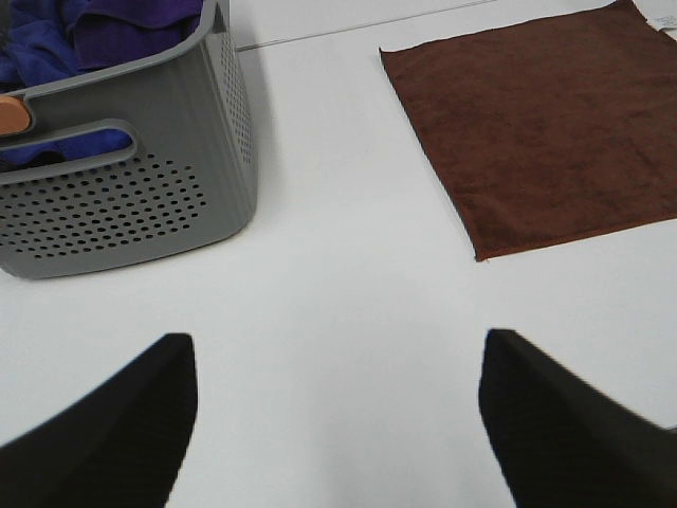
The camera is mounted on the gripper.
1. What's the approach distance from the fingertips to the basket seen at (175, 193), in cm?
Roughly 29.7 centimeters.
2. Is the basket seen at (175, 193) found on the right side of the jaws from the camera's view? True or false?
False.
